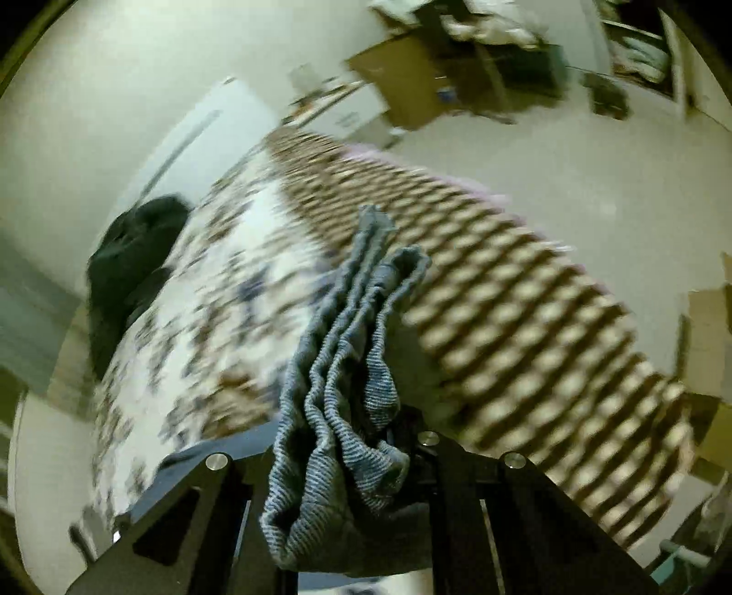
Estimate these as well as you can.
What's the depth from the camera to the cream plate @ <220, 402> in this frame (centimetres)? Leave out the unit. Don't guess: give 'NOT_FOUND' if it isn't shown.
NOT_FOUND
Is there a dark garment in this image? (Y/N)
Y
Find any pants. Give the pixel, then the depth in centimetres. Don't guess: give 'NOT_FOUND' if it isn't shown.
<338, 375>, 8.5 centimeters
